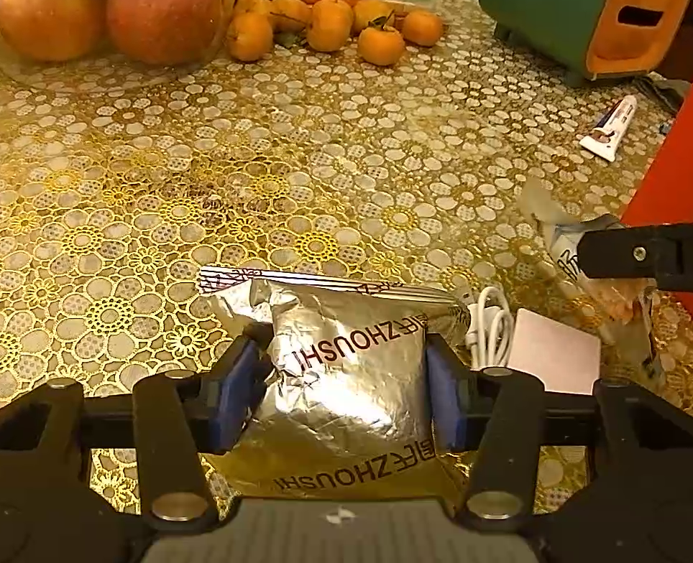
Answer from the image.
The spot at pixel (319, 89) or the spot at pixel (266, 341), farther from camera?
the spot at pixel (319, 89)
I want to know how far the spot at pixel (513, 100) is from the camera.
roughly 39.3 cm
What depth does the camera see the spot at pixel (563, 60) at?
roughly 41.5 cm
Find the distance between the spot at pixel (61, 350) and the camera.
roughly 18.5 cm
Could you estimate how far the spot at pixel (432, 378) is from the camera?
roughly 13.1 cm
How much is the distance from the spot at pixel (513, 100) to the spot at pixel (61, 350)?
roughly 36.0 cm
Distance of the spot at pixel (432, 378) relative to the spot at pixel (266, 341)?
roughly 4.4 cm
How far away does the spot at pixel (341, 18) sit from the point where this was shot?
roughly 37.2 cm
